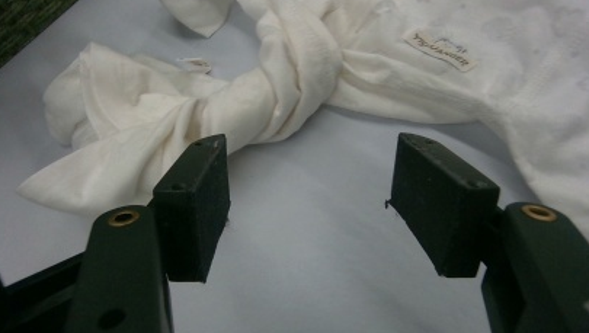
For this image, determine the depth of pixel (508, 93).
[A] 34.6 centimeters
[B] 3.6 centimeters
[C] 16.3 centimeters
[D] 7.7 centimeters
C

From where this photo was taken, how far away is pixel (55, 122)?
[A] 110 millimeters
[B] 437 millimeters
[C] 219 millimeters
C

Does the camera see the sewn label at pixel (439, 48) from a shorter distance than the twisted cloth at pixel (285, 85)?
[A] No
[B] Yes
A

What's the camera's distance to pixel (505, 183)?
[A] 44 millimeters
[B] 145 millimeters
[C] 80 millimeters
B

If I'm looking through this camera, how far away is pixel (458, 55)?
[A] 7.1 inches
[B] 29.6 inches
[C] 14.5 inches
A

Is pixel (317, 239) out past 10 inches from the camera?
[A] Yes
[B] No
B

